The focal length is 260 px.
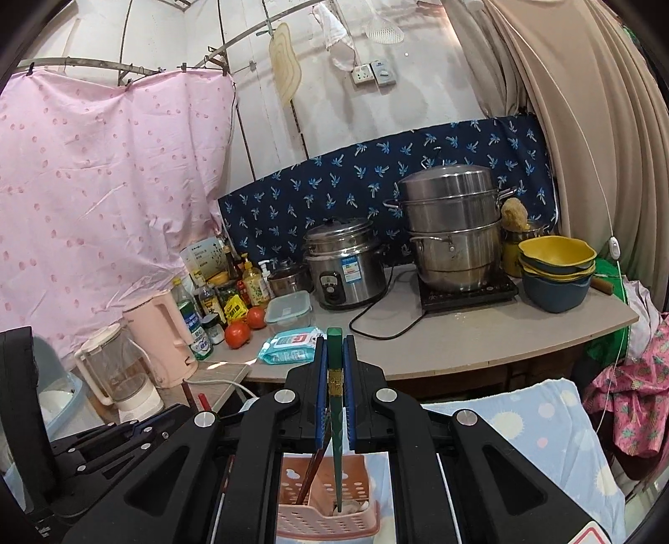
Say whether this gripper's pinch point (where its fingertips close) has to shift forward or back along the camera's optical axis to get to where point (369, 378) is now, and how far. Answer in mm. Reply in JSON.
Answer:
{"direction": "back", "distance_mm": 39}

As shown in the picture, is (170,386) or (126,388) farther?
(170,386)

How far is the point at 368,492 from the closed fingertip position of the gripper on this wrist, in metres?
0.209

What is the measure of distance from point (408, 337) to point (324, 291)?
314 mm

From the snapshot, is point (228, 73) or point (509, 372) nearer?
point (509, 372)

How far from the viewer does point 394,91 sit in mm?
857

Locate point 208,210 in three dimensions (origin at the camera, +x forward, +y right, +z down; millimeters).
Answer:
(1043, -576, -319)

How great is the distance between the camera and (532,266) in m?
0.504

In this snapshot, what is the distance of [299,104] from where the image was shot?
0.960 meters

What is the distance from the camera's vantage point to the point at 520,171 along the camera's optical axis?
70.7cm

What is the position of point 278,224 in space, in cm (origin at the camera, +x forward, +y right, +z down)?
(109.7, -25.1, -25.0)

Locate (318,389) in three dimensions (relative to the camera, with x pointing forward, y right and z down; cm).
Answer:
(8.5, -0.6, 3.8)

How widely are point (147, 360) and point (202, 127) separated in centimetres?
97.2

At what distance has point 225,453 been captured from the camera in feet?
0.201

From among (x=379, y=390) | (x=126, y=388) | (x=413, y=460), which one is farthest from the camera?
(x=126, y=388)

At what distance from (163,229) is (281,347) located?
0.677 meters

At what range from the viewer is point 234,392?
1.796 ft

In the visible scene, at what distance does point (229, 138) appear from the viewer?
3.485 feet

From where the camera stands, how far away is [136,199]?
2.265ft

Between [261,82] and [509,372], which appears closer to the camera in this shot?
[509,372]

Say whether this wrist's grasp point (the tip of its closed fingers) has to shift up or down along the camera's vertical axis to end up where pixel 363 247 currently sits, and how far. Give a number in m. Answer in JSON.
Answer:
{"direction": "up", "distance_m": 0.137}

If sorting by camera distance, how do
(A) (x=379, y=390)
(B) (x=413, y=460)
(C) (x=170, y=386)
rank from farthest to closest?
(C) (x=170, y=386) > (A) (x=379, y=390) > (B) (x=413, y=460)

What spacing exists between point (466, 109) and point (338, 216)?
743 millimetres

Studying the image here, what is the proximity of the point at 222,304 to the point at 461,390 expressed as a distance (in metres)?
0.853

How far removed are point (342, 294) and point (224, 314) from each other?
1.587 feet

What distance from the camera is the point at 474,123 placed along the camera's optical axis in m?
0.736

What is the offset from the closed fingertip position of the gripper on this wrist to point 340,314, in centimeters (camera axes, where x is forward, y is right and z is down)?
(67.6, 1.4, 6.8)
